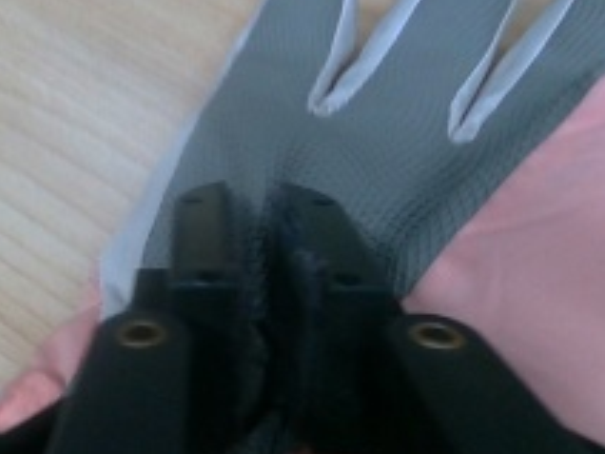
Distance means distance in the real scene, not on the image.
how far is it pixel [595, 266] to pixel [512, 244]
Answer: 14 mm
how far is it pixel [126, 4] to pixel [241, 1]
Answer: 32 mm
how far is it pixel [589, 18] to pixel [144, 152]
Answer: 106 mm
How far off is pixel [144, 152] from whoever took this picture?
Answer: 148 mm
